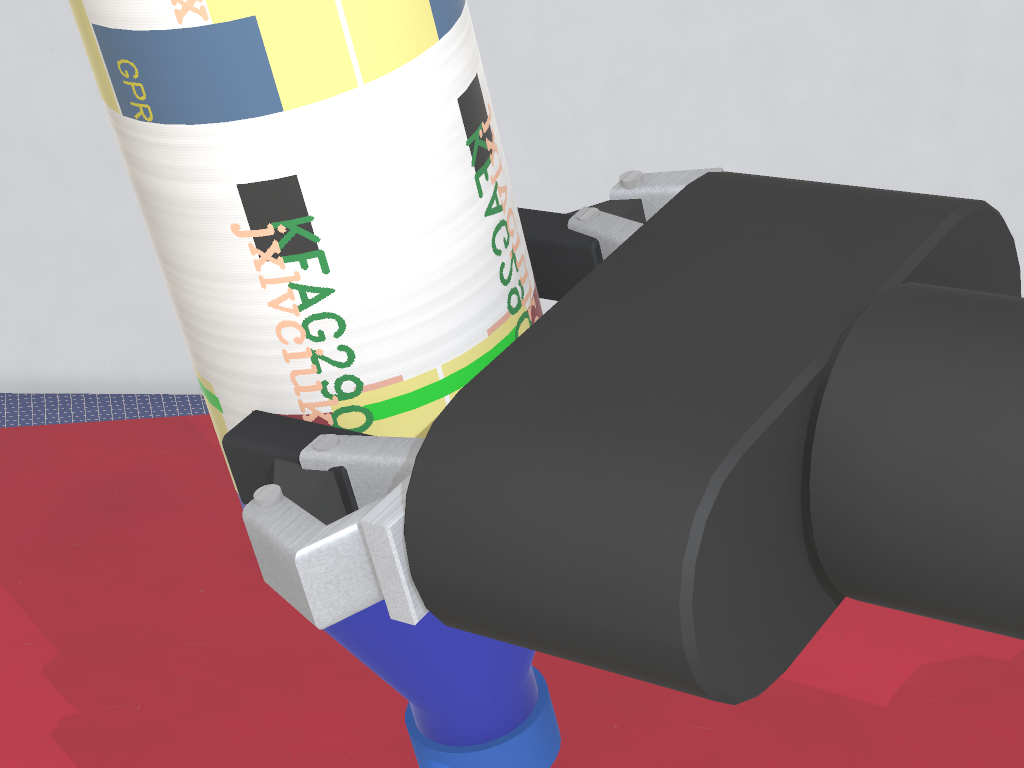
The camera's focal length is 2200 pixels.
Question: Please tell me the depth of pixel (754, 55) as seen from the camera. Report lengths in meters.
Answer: Roughly 3.161 meters from the viewpoint.

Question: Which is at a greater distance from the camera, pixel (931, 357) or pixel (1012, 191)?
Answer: Pixel (1012, 191).

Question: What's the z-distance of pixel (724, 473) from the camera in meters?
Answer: Close to 0.311 meters.

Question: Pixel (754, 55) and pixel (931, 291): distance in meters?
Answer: Just about 2.880 meters.

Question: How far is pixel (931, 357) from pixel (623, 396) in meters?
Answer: About 0.046 meters apart.

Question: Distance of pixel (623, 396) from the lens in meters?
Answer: It's 0.331 meters away.

